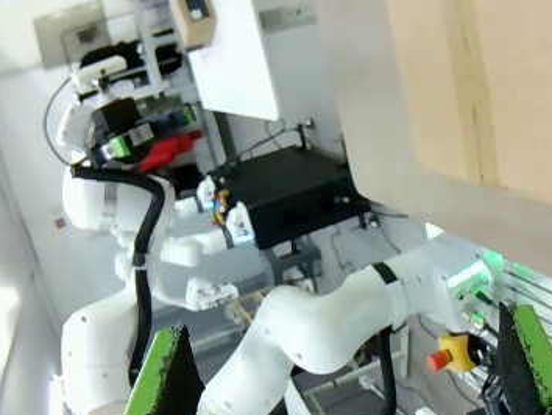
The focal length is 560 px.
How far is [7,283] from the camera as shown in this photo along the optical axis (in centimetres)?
424.4

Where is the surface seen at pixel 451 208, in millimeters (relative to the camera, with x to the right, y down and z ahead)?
(243, 1, 764)

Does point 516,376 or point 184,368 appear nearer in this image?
point 516,376

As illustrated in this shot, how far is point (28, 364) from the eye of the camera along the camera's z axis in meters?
4.072

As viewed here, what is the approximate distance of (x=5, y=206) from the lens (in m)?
4.916

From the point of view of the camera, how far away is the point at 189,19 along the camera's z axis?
72.64 inches

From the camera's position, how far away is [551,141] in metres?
0.394

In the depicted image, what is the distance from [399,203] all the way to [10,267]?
4.400m

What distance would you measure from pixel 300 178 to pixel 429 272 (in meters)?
2.037

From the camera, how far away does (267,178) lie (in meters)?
3.050

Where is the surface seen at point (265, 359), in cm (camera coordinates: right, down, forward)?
(-1.9, 24.6, 90.1)

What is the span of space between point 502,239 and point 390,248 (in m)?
2.228

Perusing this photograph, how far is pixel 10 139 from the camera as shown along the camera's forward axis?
5178 mm

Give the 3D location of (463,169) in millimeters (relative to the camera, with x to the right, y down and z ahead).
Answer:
(178, -36, 518)

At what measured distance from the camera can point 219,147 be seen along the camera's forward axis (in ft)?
18.032

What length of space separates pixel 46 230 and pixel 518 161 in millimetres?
5609

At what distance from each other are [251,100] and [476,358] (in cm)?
104.9

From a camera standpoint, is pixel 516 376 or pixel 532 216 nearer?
pixel 516 376

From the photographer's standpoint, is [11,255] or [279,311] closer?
[279,311]

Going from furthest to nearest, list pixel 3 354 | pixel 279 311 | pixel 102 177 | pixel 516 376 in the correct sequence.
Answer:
1. pixel 3 354
2. pixel 279 311
3. pixel 102 177
4. pixel 516 376

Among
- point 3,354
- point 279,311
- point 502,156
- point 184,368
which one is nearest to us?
point 184,368

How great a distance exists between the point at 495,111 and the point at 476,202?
0.276 m

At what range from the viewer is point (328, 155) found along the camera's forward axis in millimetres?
3305
